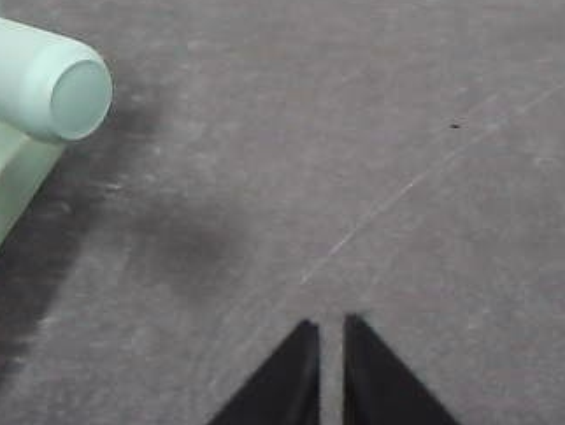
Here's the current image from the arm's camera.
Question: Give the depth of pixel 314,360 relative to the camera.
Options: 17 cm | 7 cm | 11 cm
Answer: 11 cm

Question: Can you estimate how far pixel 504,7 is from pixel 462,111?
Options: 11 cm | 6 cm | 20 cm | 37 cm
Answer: 20 cm

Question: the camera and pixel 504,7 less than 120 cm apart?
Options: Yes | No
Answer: Yes

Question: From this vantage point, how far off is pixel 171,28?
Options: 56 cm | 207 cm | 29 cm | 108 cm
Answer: 56 cm

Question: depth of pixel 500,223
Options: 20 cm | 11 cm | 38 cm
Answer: 38 cm

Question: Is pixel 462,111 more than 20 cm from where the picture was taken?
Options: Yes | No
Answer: Yes

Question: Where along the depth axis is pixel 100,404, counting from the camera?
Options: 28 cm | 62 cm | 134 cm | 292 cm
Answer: 28 cm

